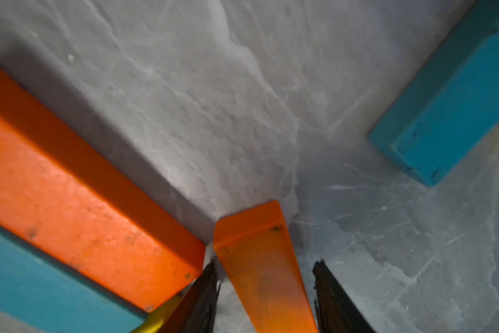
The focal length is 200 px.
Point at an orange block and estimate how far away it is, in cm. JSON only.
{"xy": [254, 249], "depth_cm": 7.8}
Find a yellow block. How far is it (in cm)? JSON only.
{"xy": [144, 331], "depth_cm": 9.0}
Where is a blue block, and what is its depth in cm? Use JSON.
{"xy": [495, 56], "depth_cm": 6.3}
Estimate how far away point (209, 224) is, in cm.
8.9
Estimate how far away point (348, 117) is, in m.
0.079
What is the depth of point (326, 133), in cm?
8.1
